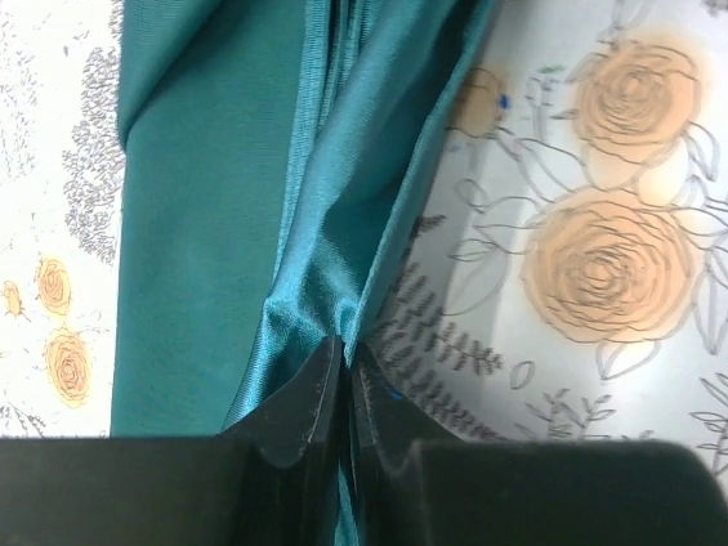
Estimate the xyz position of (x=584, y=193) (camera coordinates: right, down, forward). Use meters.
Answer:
(0.056, -0.020, 0.131)

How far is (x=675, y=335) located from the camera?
0.406 feet

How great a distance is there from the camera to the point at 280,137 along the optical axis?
6.57 inches

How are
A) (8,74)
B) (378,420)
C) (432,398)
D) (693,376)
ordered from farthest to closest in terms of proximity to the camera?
(8,74) → (432,398) → (693,376) → (378,420)

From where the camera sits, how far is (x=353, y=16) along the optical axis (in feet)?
0.490

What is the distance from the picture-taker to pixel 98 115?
213 millimetres

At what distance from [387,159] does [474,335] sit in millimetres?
56

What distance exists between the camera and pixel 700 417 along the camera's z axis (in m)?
0.123

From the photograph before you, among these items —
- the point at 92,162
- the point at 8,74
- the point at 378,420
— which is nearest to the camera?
the point at 378,420

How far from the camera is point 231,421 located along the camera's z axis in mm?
173

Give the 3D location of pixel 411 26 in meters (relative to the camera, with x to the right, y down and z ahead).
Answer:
(0.012, -0.062, 0.130)

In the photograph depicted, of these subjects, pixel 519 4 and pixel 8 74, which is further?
pixel 8 74

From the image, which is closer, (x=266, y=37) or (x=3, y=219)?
(x=266, y=37)

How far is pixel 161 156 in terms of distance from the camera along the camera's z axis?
18.2cm

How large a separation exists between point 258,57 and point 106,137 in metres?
0.089

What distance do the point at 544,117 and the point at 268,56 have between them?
8.9 cm

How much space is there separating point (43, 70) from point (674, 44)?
24.7cm

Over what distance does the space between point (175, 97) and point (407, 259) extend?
10.0 cm

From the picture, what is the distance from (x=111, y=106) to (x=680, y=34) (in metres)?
0.201

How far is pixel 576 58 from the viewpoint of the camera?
129 millimetres

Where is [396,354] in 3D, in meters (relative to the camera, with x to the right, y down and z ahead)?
(0.010, 0.026, 0.159)

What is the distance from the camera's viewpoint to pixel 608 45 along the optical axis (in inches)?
4.96

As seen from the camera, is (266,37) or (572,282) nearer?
(572,282)
